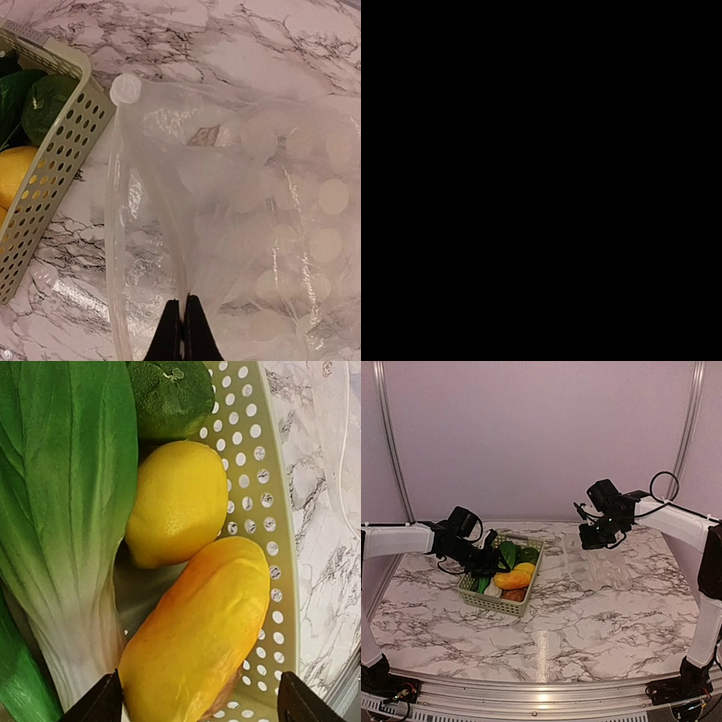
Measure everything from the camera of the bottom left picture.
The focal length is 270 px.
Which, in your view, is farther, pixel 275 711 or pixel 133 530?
pixel 275 711

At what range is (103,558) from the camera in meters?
0.115

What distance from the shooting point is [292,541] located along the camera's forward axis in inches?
5.82

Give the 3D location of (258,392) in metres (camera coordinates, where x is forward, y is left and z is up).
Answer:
(0.147, -0.048, 0.094)

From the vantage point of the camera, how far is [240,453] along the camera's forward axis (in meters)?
0.166

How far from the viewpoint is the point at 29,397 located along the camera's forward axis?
8.2 centimetres

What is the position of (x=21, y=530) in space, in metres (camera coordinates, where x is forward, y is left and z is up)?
(0.092, 0.062, 0.004)

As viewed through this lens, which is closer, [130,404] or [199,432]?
[130,404]

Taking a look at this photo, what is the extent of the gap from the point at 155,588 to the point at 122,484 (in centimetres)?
9.3

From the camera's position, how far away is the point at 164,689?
91 millimetres

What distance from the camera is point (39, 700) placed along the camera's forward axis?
108 millimetres

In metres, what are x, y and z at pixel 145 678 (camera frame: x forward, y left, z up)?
(0.094, 0.014, -0.052)

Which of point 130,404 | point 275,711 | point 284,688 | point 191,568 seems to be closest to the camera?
point 284,688

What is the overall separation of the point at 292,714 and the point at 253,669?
11.5 cm

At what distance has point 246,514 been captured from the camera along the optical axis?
0.170 meters

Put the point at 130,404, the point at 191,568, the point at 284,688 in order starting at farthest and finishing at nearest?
the point at 191,568, the point at 130,404, the point at 284,688

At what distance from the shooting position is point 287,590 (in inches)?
6.01

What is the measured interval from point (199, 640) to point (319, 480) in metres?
0.322

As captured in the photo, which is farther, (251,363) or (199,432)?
(199,432)

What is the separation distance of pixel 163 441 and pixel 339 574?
34.4 cm

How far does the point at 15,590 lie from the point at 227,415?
163 mm

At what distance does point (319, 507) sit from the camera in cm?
32.8

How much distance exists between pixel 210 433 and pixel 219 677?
0.516ft
